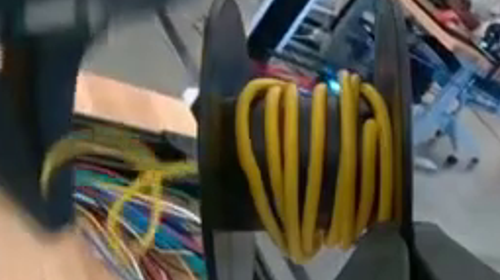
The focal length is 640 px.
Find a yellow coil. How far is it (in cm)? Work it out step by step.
Pixel: (367, 149)
Edge pixels: (246, 173), (395, 163)
Size in the image = sqrt((395 - 246)**2 + (173 - 163)**2) = 149 px
Real size ~ 2.8 cm
Depth = focal length * real size / size in the image = 640 * 2.8 / 149 = 12.0 cm
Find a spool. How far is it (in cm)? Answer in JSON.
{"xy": [228, 208], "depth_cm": 12.4}
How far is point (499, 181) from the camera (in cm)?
437.5
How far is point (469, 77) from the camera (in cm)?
343.6
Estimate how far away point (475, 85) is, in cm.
354.4
